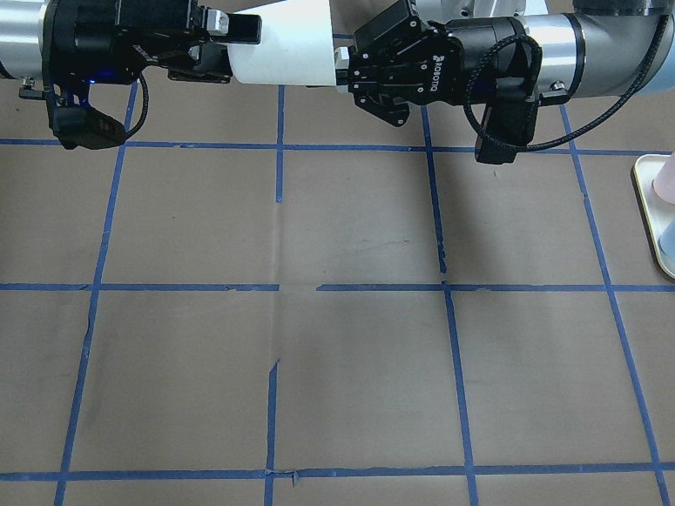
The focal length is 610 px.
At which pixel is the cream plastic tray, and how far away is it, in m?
(656, 212), 0.936 m
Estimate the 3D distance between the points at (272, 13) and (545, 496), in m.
0.648
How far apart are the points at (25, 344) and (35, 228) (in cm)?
16.9
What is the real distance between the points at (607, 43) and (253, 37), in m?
0.296
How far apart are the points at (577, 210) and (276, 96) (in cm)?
51.5
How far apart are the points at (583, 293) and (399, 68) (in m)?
0.525
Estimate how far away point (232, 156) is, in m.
0.953
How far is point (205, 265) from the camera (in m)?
0.864
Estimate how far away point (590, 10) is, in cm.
51.6
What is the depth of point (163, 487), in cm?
72.0
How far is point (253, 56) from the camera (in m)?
0.483
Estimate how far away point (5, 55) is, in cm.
50.0
